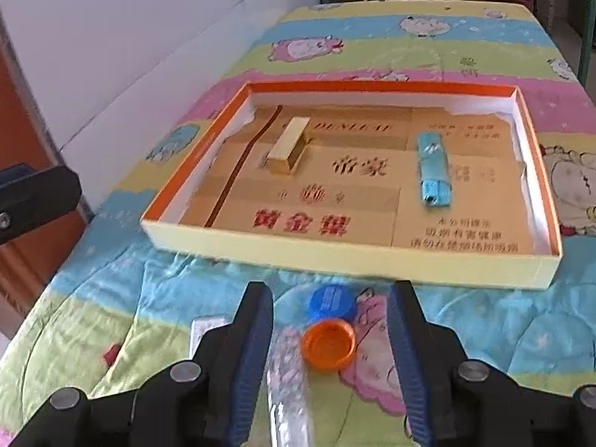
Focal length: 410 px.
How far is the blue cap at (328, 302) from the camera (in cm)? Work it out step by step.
Real size ≈ 3.0 cm
Opposite edges: (308, 303), (356, 302)
Size in pixels = √((356 − 308)² + (303 − 302)²) = 48 px
Distance from the camera = focal length × real size / size in pixels = 410 × 3.0 / 48 = 25.6 cm
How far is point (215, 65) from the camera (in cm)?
57.3
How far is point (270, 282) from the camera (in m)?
0.276
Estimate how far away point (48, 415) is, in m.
0.057
